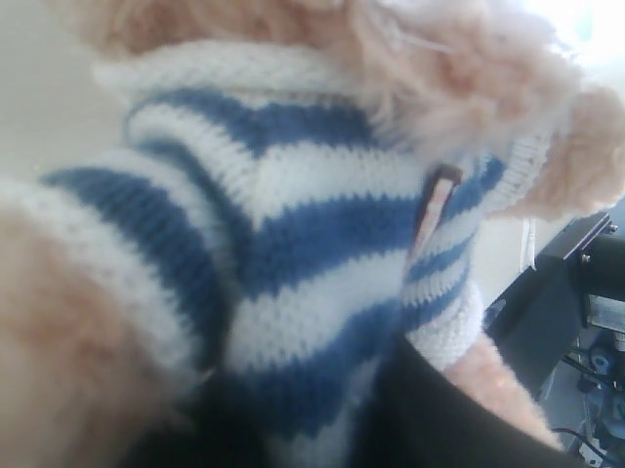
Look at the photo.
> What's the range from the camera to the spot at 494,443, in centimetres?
6.1
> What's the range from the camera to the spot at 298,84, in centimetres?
8.2
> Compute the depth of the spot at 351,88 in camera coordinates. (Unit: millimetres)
84
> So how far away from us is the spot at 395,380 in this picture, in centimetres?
7.7
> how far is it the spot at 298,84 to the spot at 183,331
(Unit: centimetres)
4.4
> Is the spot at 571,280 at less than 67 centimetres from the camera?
yes
